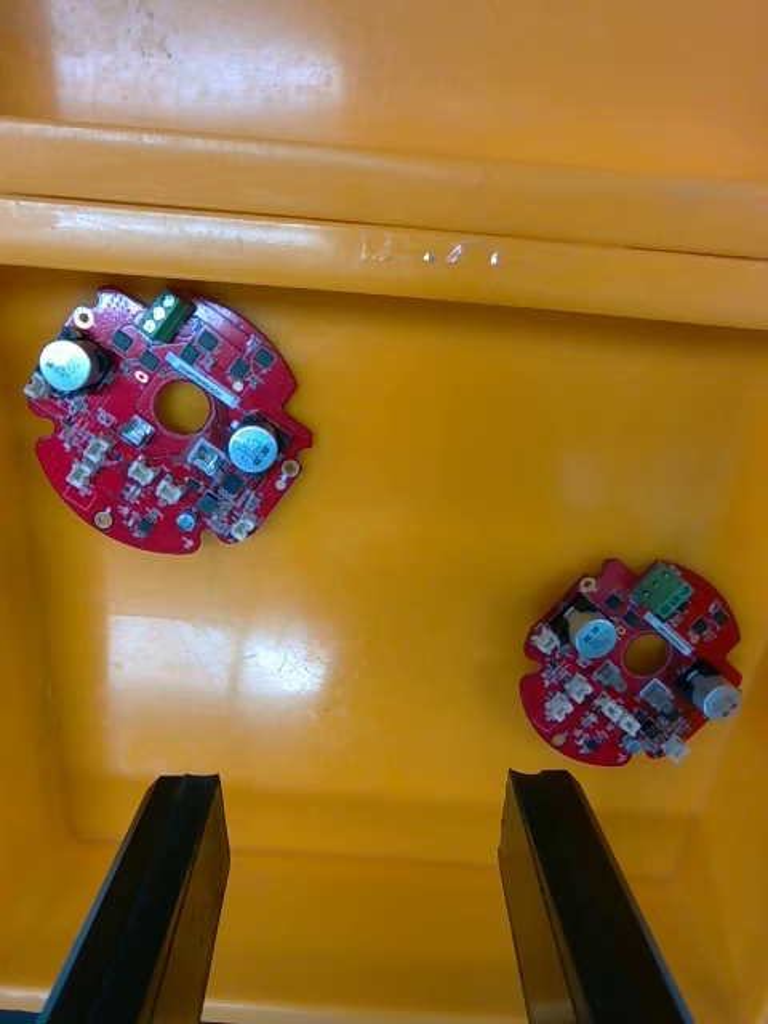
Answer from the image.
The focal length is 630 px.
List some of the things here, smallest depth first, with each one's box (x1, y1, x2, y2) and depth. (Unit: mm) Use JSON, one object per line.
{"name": "red circuit board", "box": [26, 288, 312, 554], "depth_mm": 220}
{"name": "red circuit board", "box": [520, 560, 741, 766], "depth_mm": 249}

